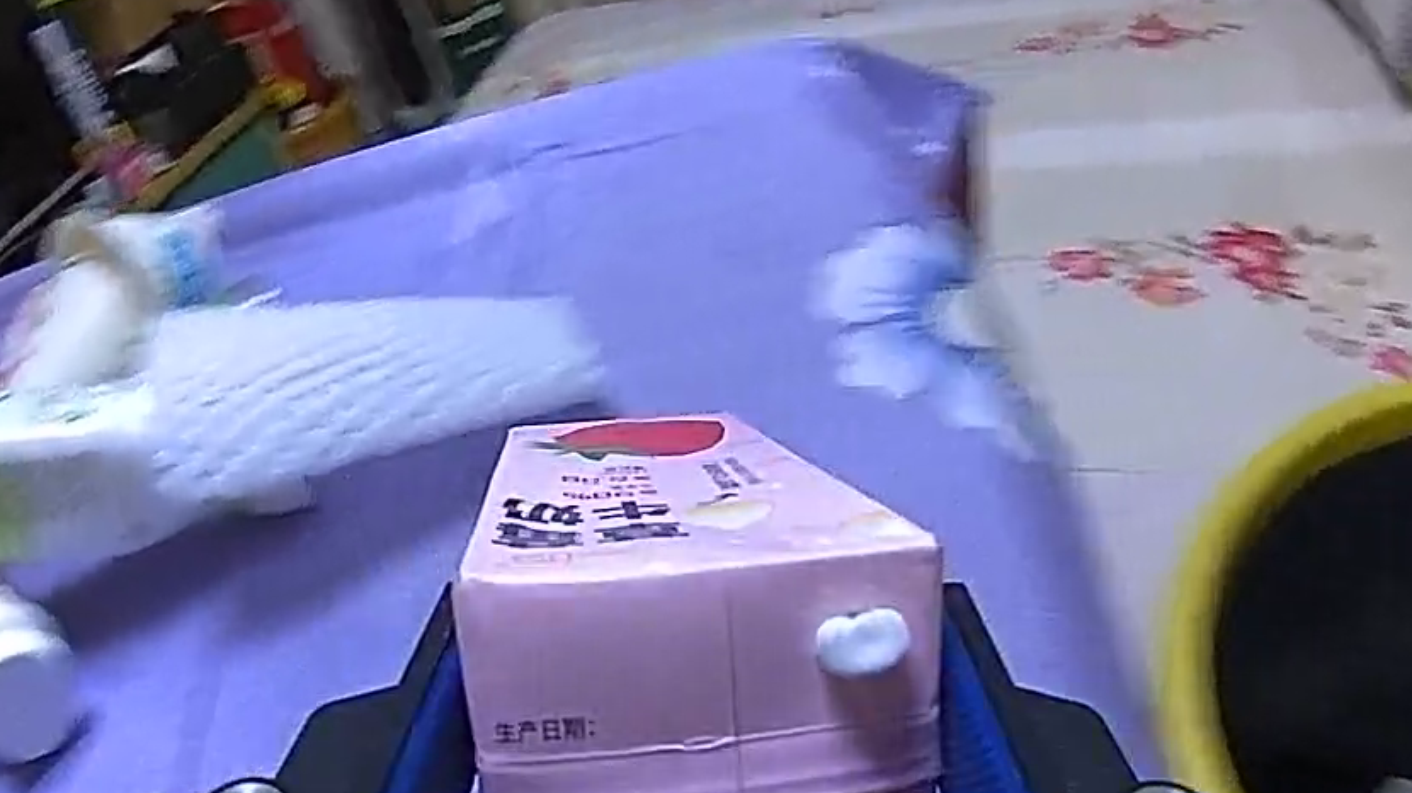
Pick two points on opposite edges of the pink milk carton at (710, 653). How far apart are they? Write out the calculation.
Real size ≈ 4.9 cm
Opposite edges: (462, 673), (941, 635)
Size in pixels = √((941 - 462)² + (673 - 635)²) = 481 px
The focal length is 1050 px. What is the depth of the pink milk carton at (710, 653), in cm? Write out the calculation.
Depth = focal length · real size / size in pixels = 1050 · 4.9 / 481 = 10.7 cm
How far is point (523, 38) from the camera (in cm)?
252.5
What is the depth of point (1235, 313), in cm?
102.4
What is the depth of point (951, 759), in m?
0.101
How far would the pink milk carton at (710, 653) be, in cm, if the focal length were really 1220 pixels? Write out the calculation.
Depth = focal length · real size / size in pixels = 1220 · 4.9 / 481 = 12.4 cm
